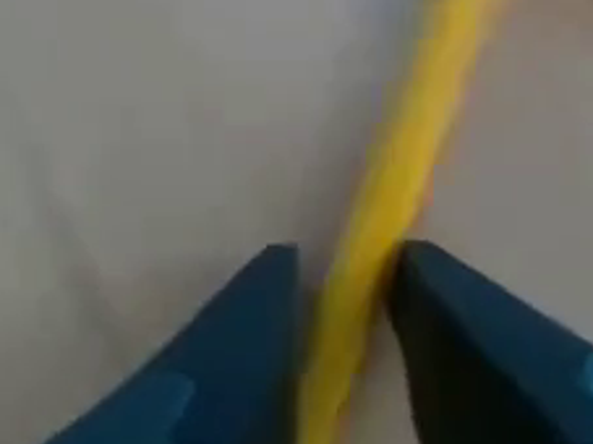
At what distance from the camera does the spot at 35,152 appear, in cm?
approx. 10.1cm
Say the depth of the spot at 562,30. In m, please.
approx. 0.098m
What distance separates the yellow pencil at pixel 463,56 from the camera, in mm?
approx. 97mm
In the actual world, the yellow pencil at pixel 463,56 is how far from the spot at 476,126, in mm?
approx. 8mm
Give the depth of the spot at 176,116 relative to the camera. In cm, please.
approx. 10.1cm
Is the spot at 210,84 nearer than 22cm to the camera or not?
yep
